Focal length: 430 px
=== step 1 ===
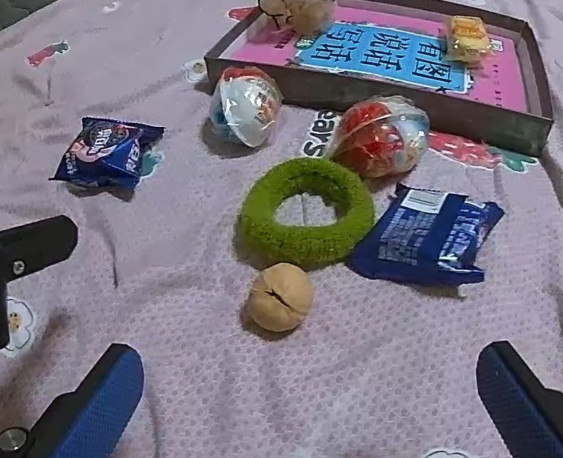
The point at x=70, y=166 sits 27.7cm from the camera.
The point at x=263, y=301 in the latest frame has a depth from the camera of 19.2cm.
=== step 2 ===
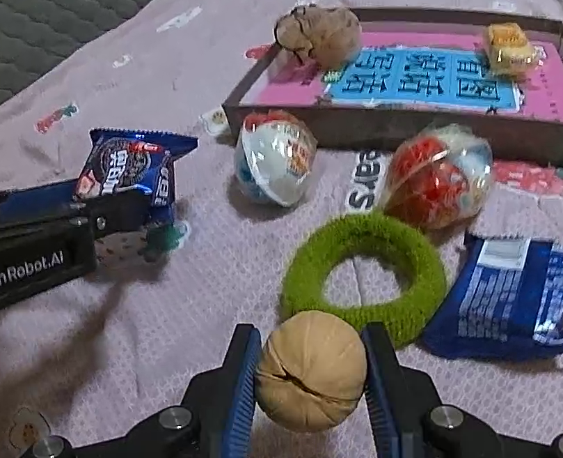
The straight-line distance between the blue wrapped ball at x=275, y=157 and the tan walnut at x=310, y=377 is 17.2cm.
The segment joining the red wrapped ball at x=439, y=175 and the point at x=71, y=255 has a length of 16.6cm.
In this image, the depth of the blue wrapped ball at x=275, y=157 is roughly 25.0cm.
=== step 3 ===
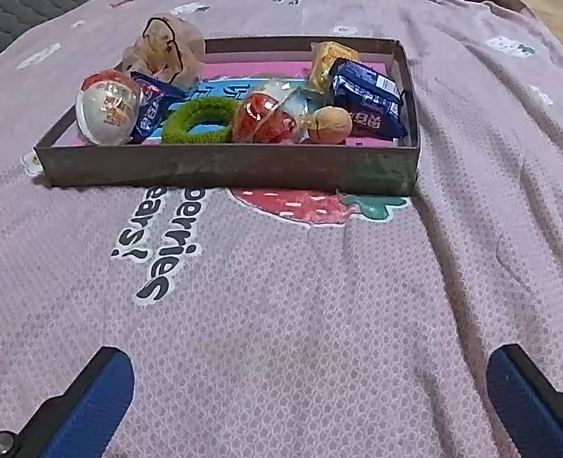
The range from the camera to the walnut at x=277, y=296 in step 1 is 19.1cm.
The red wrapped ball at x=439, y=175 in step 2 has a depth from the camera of 19.8cm.
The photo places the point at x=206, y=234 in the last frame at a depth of 25.8cm.
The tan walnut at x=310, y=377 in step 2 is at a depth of 9.7cm.
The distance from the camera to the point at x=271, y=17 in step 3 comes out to 57.8cm.
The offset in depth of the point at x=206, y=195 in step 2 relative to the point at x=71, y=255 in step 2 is 15.5cm.
